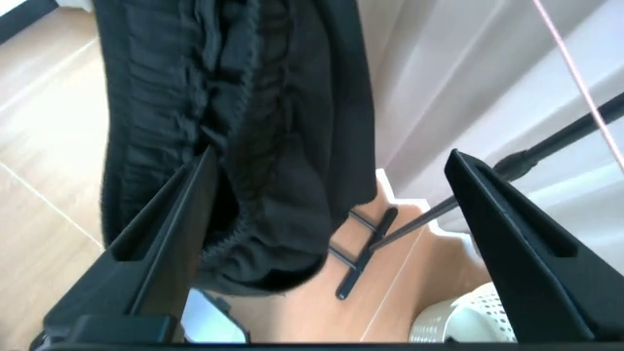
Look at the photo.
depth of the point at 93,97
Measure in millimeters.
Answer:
approximately 1360 millimeters
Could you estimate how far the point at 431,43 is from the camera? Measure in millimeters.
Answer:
approximately 612 millimeters
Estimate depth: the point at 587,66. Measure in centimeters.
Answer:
approximately 49.7 centimeters
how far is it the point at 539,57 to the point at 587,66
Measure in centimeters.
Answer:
approximately 6.8 centimeters
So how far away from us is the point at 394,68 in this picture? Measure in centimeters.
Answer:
approximately 73.1 centimeters
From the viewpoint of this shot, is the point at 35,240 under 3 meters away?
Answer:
yep
